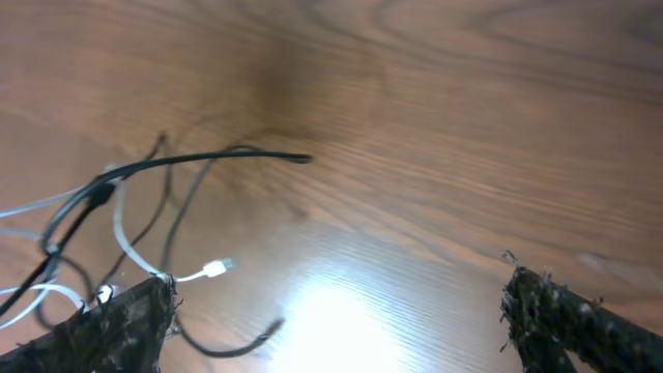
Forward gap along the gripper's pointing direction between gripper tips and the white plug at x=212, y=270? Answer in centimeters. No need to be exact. 28cm.
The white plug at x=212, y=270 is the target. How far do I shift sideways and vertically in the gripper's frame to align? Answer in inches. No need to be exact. The gripper should go 6in left and 9in down.
